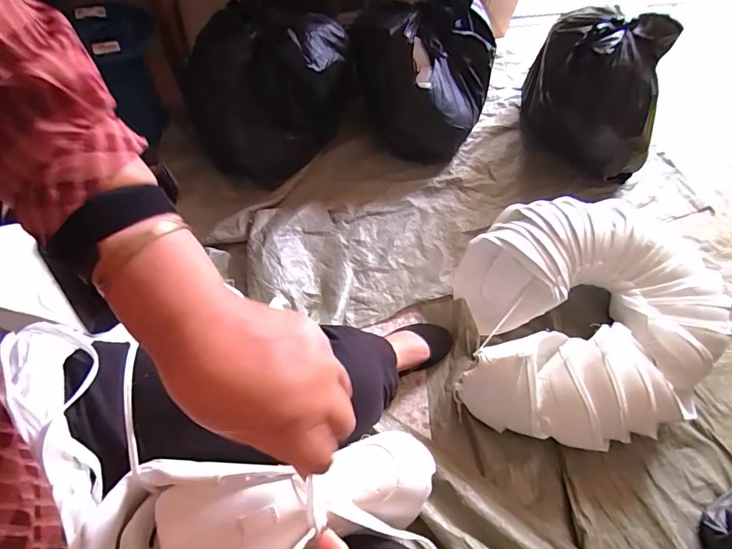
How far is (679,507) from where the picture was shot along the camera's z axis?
0.78m

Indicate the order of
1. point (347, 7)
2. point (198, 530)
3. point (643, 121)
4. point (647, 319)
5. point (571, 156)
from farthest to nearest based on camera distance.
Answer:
point (347, 7) > point (571, 156) > point (643, 121) > point (647, 319) > point (198, 530)

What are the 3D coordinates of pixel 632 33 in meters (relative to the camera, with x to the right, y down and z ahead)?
(0.612, -0.557, 1.037)

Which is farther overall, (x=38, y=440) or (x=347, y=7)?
(x=347, y=7)

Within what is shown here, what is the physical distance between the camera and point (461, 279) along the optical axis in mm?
921

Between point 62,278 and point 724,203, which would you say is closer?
point 62,278

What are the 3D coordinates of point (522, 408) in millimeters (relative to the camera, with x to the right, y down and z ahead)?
(273, 236, 777)

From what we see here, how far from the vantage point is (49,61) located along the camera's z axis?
0.20 metres

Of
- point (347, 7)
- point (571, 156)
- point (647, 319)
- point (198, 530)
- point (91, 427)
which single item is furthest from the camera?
point (347, 7)

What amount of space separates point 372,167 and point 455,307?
44.7 centimetres

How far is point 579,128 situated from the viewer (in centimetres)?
106.9

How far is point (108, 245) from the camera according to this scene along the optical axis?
0.738ft

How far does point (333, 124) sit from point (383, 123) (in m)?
0.12

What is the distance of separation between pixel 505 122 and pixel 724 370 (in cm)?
80.8

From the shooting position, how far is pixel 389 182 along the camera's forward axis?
3.676 ft

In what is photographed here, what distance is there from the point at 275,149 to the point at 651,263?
786 millimetres

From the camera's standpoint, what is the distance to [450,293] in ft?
3.11

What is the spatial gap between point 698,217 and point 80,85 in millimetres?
1399

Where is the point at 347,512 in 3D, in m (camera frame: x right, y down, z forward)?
(-0.013, 0.164, 0.298)

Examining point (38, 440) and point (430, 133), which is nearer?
point (38, 440)

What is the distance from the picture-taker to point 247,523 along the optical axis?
0.28 m

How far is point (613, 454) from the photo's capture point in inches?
31.56

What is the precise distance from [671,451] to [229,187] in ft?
3.44
